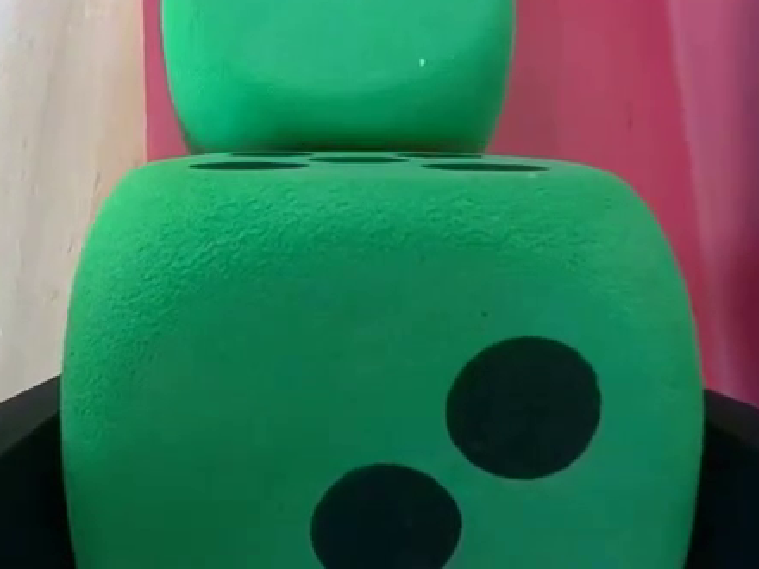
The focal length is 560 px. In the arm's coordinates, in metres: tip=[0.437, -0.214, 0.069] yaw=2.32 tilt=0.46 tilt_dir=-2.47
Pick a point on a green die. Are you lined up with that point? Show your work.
Green die: pixel (380, 362)
Going straight down, the gripper lands at: (358, 361)
Error right in the picture: about -0.003 m
Error up in the picture: about 0.003 m
Picture right, in the arm's axes = (cos(yaw), sin(yaw)) = (cos(2.32), sin(2.32)) = (-0.681, 0.732)
Picture up, in the arm's axes = (-sin(yaw), cos(yaw)) = (-0.732, -0.681)
Move = error right * picture right + error up * picture up = -0.003 * (-0.681, 0.732) + 0.003 * (-0.732, -0.681) = (0.000, -0.004) m
Goal = tip + move = (0.437, -0.214) + (0.000, -0.004) = (0.437, -0.218) m
Distance to move = sqrt(0.000^2 + (-0.004)^2) = 0.004 m
Lined up (within 0.02 m)? 0.004 < 0.02, so yes
